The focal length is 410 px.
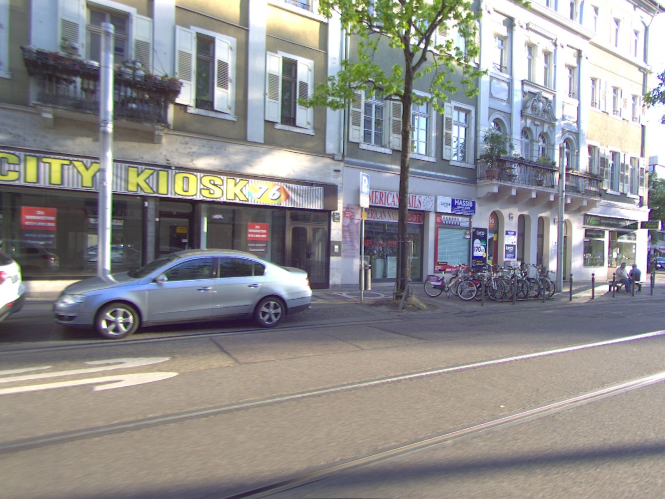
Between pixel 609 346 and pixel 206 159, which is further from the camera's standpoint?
pixel 206 159

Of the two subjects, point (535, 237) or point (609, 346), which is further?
point (535, 237)

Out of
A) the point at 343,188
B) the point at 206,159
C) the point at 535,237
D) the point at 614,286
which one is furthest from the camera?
the point at 535,237

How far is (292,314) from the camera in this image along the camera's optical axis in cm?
936

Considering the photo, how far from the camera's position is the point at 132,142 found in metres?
11.5

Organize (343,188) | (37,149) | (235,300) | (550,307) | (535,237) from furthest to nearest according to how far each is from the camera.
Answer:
(535,237) > (343,188) > (550,307) > (37,149) > (235,300)

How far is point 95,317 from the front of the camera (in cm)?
702

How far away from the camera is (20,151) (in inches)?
402

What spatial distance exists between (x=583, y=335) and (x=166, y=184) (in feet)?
35.5

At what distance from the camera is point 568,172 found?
2031 centimetres

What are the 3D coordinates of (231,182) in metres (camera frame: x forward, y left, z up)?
(12.69, 3.10, 1.96)

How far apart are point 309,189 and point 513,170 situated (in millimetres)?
11281

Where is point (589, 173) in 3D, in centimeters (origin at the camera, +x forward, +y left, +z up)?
(2099, -1346, 383)

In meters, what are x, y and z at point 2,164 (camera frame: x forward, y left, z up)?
(10.07, 7.85, 1.93)

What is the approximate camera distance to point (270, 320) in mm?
8441

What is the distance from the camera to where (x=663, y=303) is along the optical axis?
1292 centimetres

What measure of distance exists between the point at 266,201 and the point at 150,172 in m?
3.42

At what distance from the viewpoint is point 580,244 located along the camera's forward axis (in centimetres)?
2275

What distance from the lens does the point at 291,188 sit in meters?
13.6

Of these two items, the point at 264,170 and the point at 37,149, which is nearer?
the point at 37,149

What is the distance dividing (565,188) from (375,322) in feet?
53.8

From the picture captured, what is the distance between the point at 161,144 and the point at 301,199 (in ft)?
14.7

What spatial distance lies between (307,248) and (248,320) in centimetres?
583
